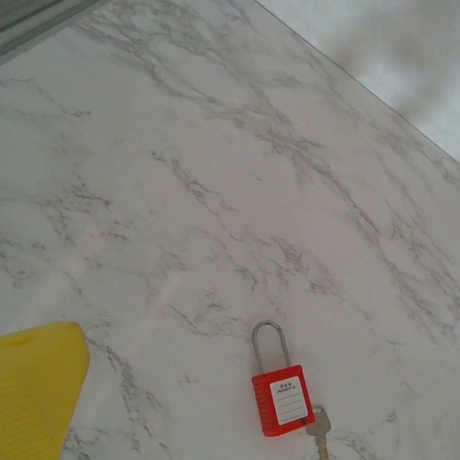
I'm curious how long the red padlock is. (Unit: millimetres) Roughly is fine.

89 millimetres.

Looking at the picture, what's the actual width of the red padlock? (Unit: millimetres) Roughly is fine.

42 millimetres.

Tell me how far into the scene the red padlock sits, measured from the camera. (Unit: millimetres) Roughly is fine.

291 millimetres.

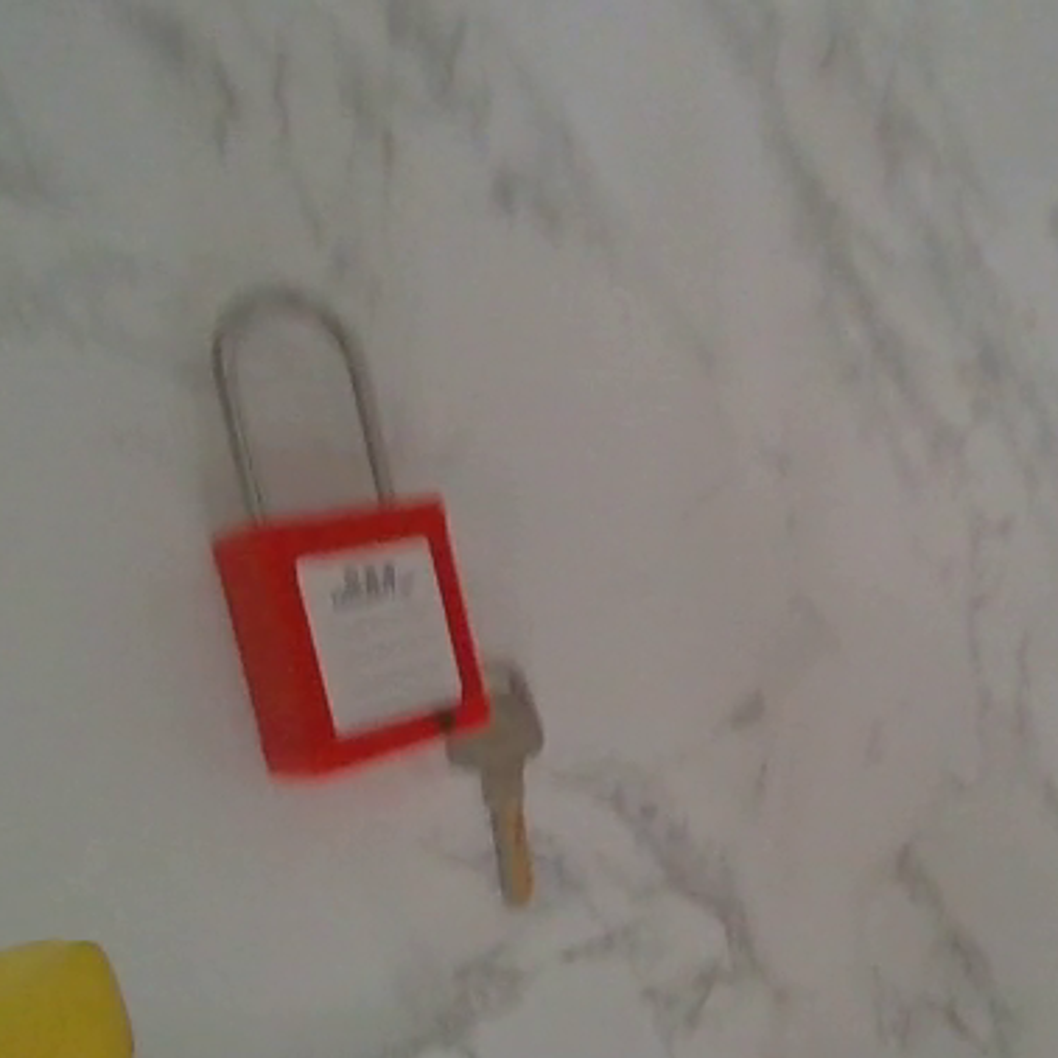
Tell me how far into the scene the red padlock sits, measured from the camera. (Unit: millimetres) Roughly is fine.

192 millimetres.

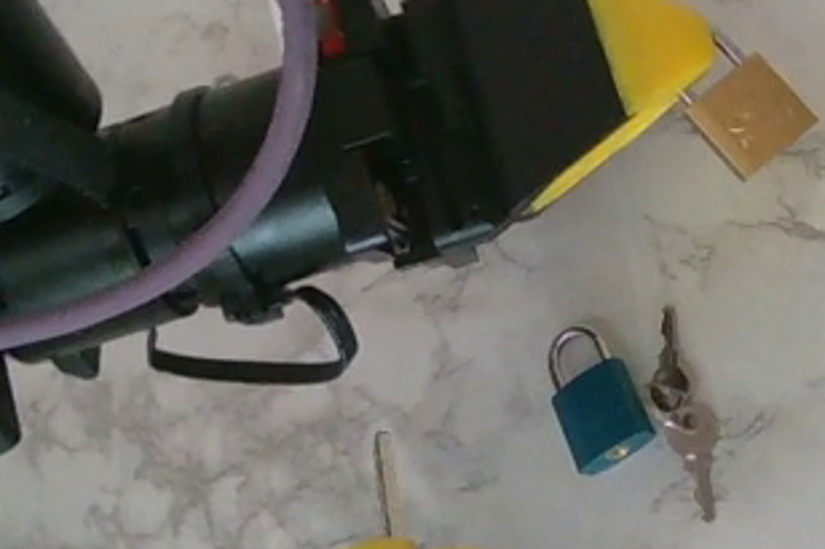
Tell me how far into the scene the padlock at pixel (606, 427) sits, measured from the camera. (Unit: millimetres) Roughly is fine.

291 millimetres.

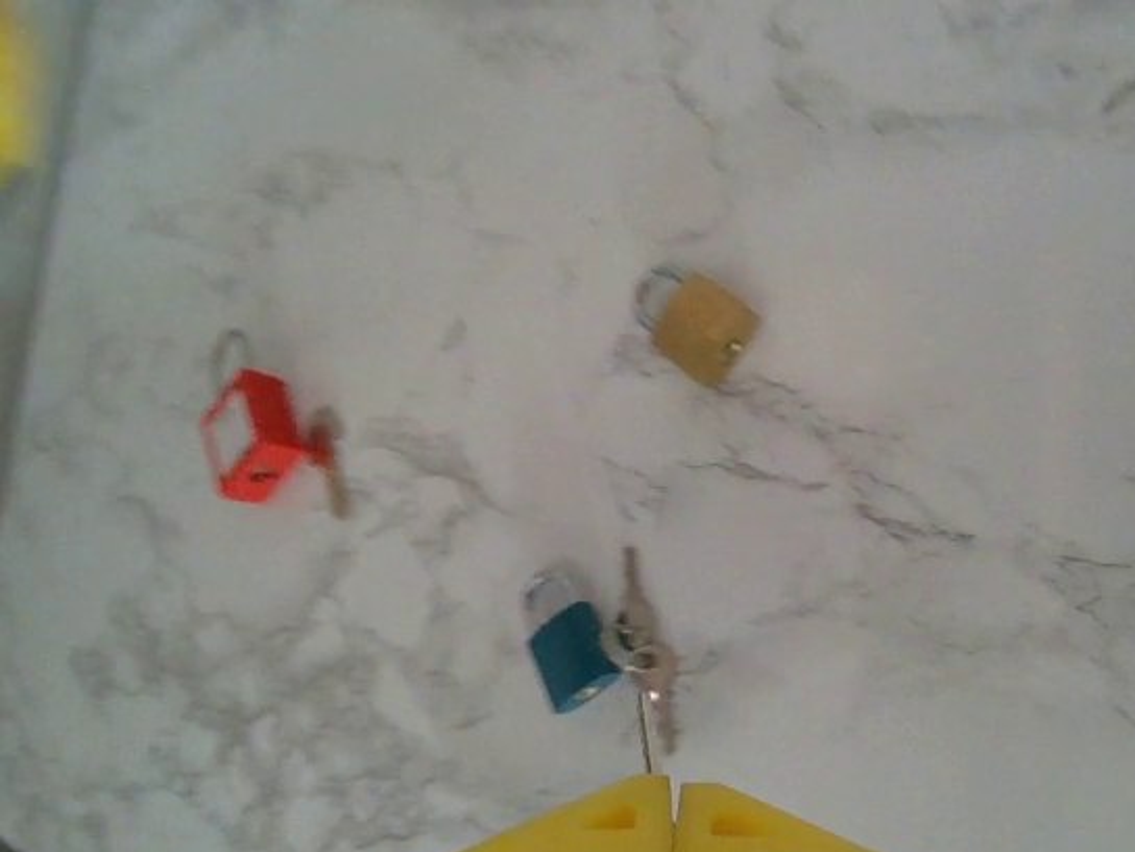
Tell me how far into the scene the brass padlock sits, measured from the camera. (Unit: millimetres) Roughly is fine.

227 millimetres.

